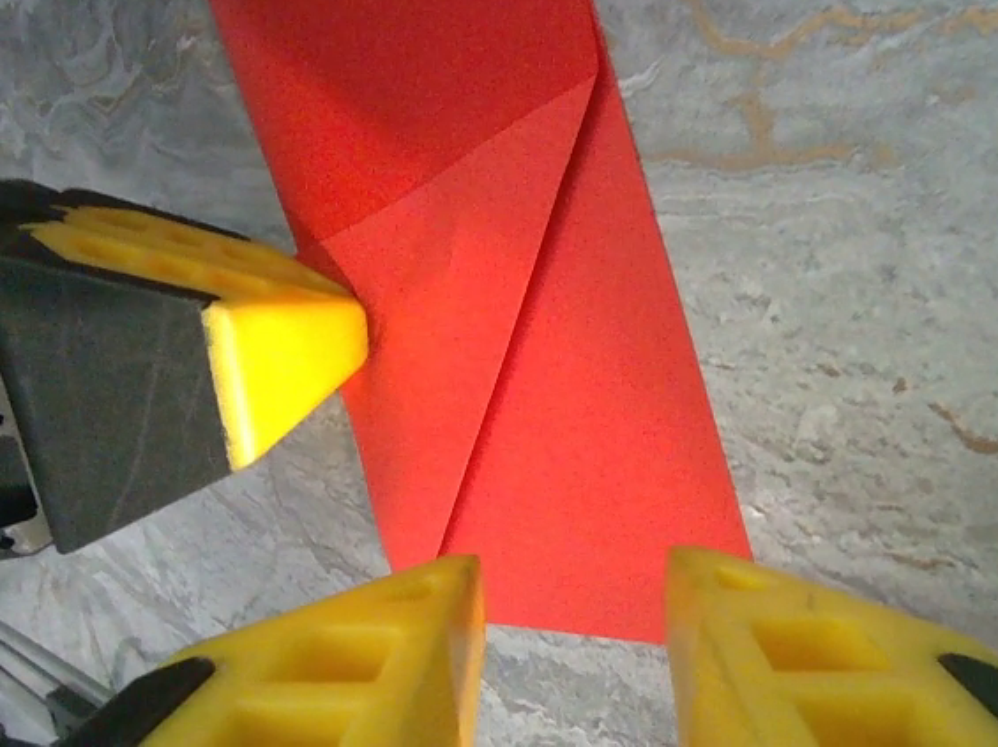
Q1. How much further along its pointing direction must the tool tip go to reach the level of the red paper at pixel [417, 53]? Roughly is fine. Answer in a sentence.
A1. I'd say 7 centimeters.

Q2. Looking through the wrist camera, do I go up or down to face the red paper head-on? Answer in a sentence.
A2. The gripper should go up.

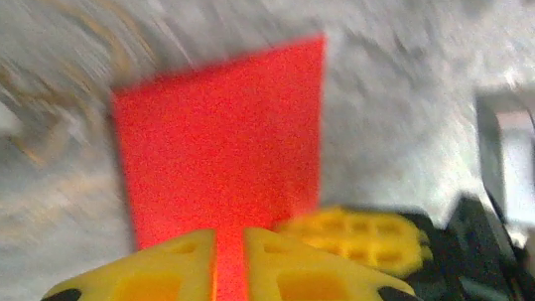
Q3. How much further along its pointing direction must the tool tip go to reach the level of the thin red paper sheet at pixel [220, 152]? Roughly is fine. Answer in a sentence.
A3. I'd say 6 centimeters.

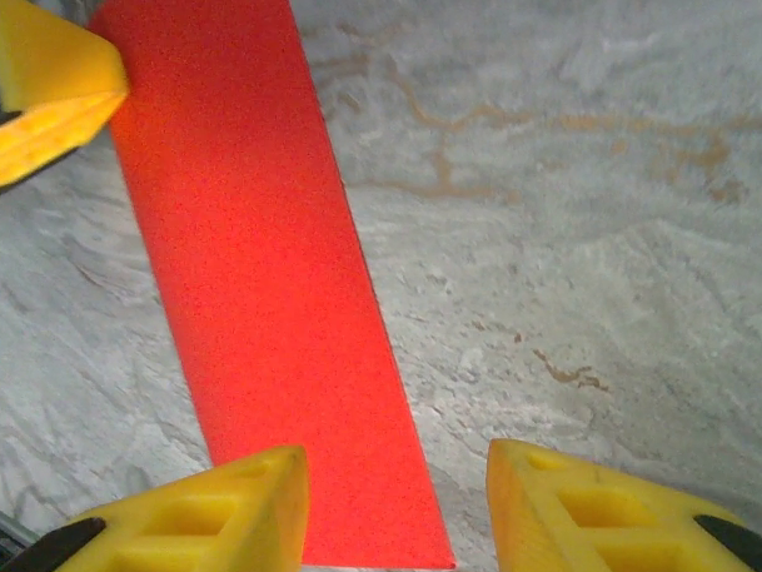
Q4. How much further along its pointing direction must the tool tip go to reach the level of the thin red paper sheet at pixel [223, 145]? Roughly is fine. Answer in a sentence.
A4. I'd say 8 centimeters.

